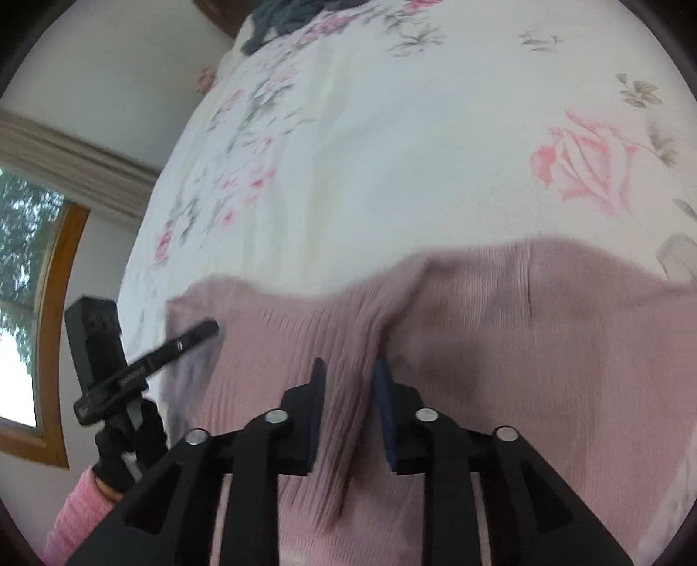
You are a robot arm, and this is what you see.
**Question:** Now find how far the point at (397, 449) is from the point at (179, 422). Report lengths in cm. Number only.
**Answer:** 32.8

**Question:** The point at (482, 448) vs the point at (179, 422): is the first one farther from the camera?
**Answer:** No.

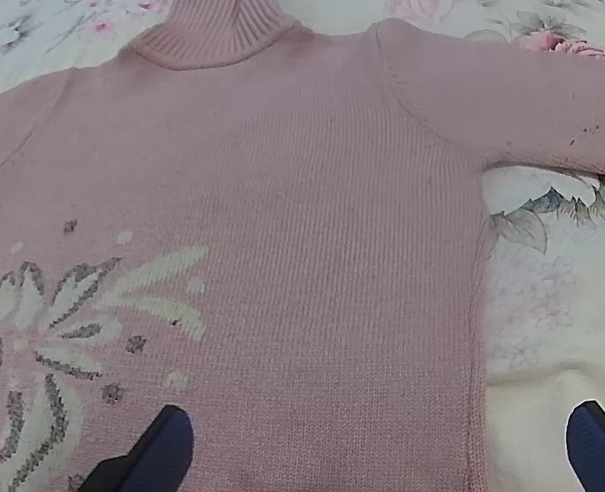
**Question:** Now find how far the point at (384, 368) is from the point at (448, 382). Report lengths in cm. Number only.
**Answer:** 3.4

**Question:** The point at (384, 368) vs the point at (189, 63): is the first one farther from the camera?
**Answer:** No.

